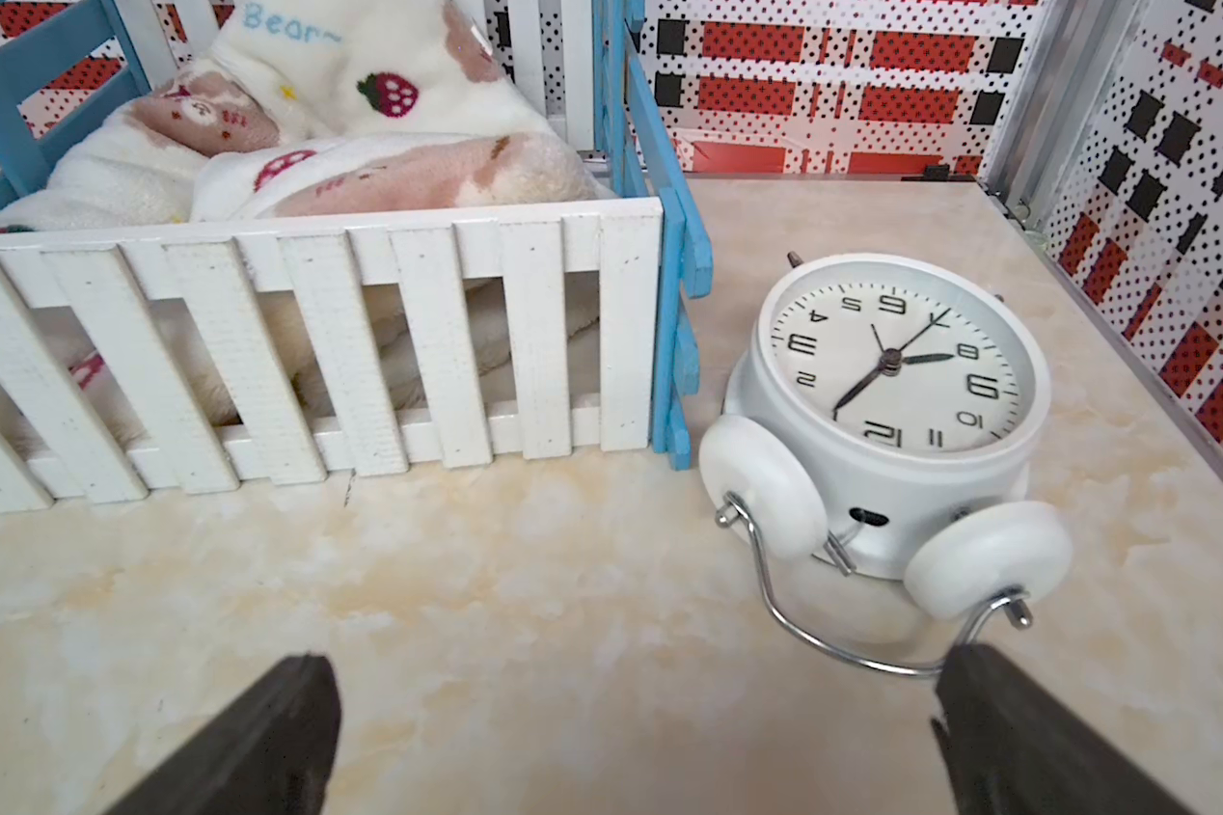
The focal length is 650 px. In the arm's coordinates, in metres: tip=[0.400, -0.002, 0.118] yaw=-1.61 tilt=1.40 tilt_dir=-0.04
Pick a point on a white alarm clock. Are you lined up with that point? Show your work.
White alarm clock: pixel (870, 444)
Spot straight below the gripper: below the picture
Error right in the picture ≈ 0.075 m
Error up in the picture ≈ 0.098 m
Picture right, in the arm's axes = (cos(yaw), sin(yaw)) = (cos(-1.61), sin(-1.61)) = (-0.039, -0.999)
Picture up, in the arm's axes = (-sin(yaw), cos(yaw)) = (0.999, -0.039)
Move = error right · picture right + error up · picture up = 0.075 · (-0.039, -0.999) + 0.098 · (0.999, -0.039) = (0.095, -0.079) m
Target = tip + move = (0.400, -0.002) + (0.095, -0.079) = (0.495, -0.081) m
Length of the move = √(0.095² + (-0.079)²) = 0.124 m
Lined up (within 0.02 m)? 0.124 ≥ 0.02, so no
